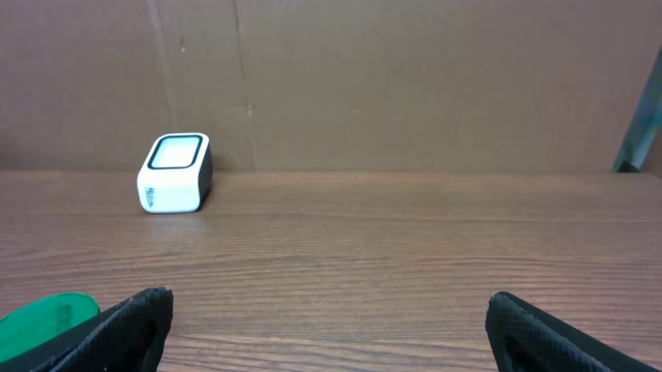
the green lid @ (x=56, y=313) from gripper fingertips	23.2cm
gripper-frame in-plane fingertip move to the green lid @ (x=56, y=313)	left: 18.5cm; down: 10.2cm
